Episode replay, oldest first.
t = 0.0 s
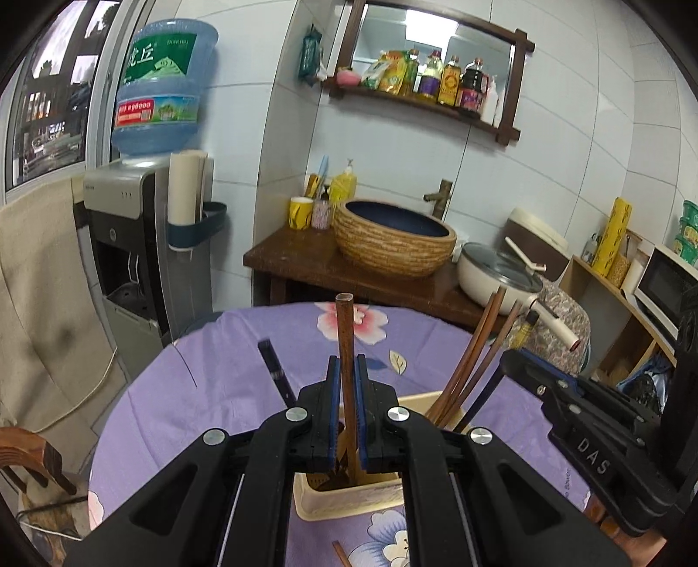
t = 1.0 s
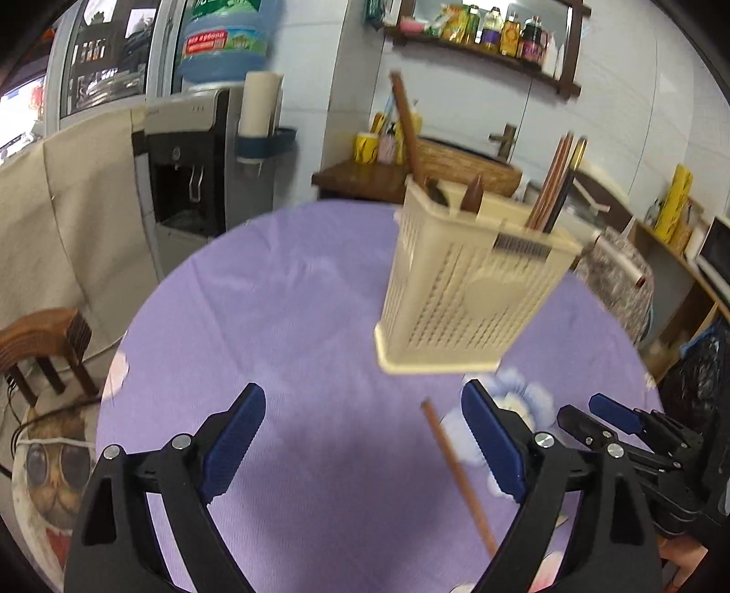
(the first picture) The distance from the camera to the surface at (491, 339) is 705mm.
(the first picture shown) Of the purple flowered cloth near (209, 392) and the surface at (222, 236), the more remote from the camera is the surface at (222, 236).
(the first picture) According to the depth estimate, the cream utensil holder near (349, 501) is 165mm from the camera.
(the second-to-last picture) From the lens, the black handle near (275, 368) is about 142mm away.
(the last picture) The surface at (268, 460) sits 167mm from the camera.
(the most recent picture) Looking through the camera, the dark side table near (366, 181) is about 718mm away.
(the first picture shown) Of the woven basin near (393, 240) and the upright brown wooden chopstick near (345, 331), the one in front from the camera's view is the upright brown wooden chopstick.
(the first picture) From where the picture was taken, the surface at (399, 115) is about 838mm away.
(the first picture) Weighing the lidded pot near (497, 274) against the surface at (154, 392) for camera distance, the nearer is the surface at (154, 392).
